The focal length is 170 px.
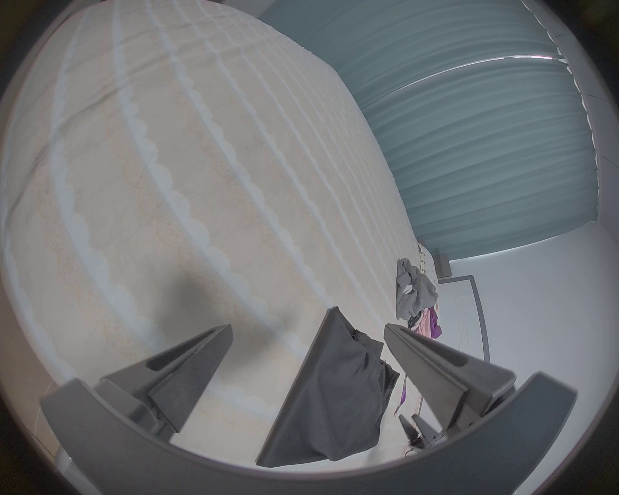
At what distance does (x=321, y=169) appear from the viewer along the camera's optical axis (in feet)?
0.95

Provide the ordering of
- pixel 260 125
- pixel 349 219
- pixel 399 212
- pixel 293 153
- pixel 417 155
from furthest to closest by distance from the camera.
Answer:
pixel 417 155 → pixel 399 212 → pixel 349 219 → pixel 293 153 → pixel 260 125

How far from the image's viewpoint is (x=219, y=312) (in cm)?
12.3

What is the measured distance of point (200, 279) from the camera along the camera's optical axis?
118 millimetres

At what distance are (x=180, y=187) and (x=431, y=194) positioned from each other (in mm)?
1710

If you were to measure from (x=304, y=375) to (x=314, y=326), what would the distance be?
61 mm

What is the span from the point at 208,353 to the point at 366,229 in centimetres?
38.4

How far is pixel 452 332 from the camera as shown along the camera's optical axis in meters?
0.91

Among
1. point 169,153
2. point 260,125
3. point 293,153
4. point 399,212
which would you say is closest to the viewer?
point 169,153

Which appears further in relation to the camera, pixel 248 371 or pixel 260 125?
pixel 260 125

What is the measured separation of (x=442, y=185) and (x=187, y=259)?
172.2cm

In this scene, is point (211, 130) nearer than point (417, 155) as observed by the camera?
Yes

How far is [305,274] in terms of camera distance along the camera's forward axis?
0.21 meters

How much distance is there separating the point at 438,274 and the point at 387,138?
4.373ft

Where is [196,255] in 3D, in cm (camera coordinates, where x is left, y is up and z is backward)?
(9.0, -0.6, -11.9)

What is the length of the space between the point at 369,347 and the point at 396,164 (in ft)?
4.87

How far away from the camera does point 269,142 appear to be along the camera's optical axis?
20.5 cm

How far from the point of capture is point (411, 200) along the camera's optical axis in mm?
1378

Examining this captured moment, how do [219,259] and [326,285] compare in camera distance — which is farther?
[326,285]

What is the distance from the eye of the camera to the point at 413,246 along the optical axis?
103.8 centimetres

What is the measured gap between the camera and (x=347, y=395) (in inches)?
7.60

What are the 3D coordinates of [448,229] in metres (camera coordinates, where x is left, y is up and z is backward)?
(-1.375, 0.180, -1.342)

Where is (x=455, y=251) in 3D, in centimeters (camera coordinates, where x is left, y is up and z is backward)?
(-155.2, -3.5, -141.8)
